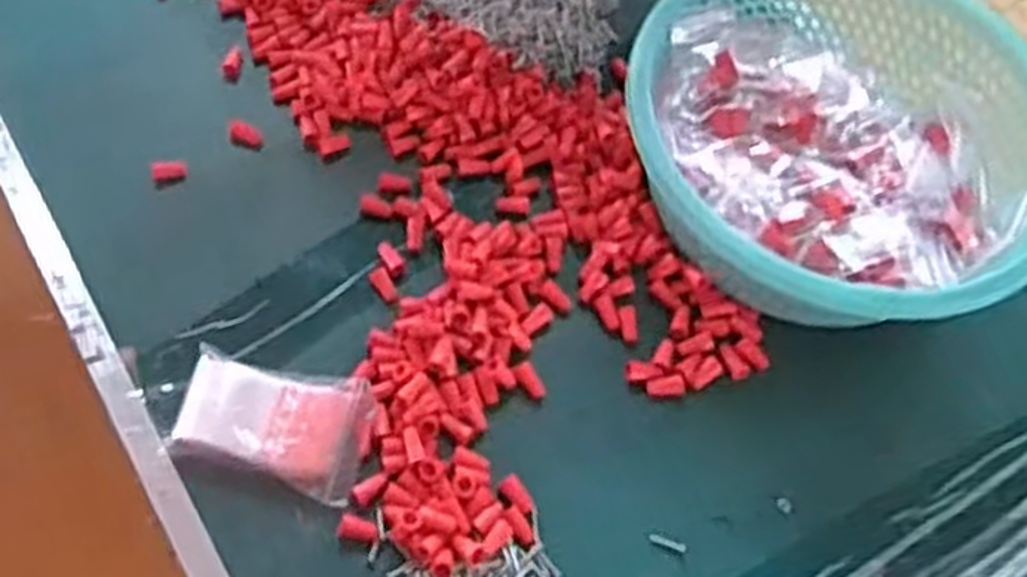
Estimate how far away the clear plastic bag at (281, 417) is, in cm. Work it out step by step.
Opposite edges: (185, 390), (363, 449)
Real size ≈ 11.3 cm
Size in the image = √((363 − 185)² + (449 − 390)²) = 188 px
Focal length ≈ 1030 px
Distance = focal length × real size / size in the image = 1030 × 11.3 / 188 = 61.9 cm
